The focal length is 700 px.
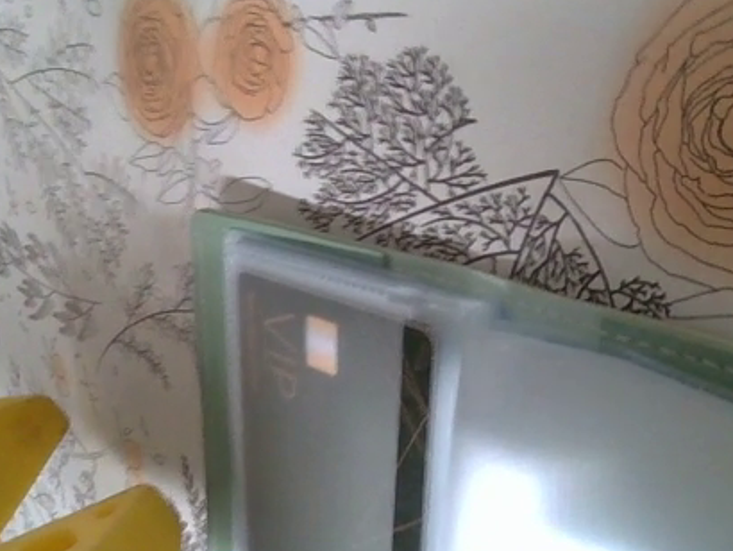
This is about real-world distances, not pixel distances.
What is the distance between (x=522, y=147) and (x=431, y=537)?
0.068 meters

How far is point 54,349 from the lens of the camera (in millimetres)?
268

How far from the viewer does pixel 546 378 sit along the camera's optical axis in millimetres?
100

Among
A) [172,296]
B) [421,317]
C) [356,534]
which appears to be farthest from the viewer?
[172,296]

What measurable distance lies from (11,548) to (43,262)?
0.148 metres

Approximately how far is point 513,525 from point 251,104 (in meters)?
0.106

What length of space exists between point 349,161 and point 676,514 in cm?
8.6

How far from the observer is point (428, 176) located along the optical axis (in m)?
0.128

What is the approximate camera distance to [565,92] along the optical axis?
0.107m

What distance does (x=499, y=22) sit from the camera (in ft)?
0.372

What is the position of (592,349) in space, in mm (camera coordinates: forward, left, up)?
(97, -31, -10)

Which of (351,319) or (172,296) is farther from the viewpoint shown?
(172,296)

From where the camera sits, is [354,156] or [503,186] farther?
[354,156]

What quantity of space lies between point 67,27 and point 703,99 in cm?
19.1

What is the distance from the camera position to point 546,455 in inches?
4.01

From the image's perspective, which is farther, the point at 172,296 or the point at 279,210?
the point at 172,296

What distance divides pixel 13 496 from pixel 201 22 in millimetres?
166

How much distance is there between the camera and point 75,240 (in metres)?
0.238

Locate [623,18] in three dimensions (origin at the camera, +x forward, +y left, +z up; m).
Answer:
(0.100, -0.036, 0.036)

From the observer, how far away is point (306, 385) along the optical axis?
0.139 m

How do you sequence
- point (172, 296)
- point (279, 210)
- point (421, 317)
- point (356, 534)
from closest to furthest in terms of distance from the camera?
point (421, 317)
point (356, 534)
point (279, 210)
point (172, 296)

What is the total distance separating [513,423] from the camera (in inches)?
4.11

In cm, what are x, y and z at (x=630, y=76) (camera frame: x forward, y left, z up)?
(10.0, -3.7, 2.8)
